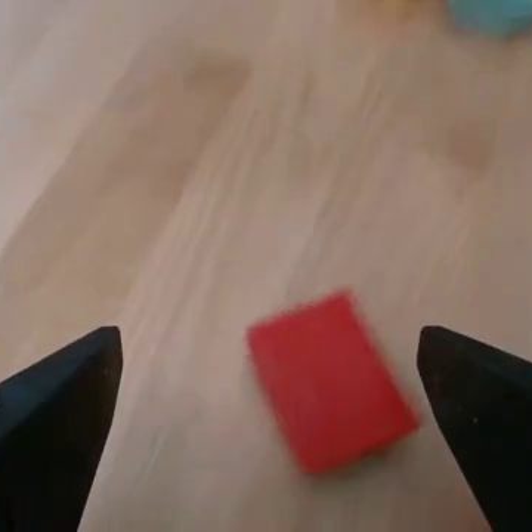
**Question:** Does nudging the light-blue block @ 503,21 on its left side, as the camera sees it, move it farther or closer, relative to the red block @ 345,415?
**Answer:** farther

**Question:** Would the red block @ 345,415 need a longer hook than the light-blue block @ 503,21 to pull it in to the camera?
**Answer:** no

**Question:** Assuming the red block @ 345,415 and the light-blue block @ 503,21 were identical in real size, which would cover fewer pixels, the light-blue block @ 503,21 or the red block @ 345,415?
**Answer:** the light-blue block

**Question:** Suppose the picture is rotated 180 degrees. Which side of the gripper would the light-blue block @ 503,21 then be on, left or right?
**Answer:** left

